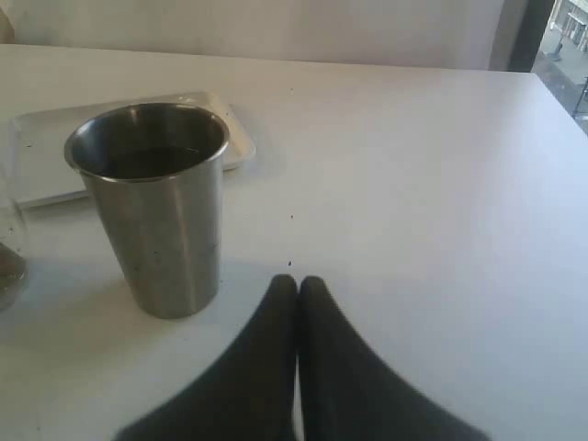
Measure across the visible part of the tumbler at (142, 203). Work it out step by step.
Physical size ≈ 13.1 cm
Opposite edges: (136, 301), (149, 103)
Size in the image = √((149 − 136)² + (301 − 103)²) = 198 px
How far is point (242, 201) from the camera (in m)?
0.420
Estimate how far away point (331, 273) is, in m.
0.346
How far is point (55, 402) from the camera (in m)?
0.260
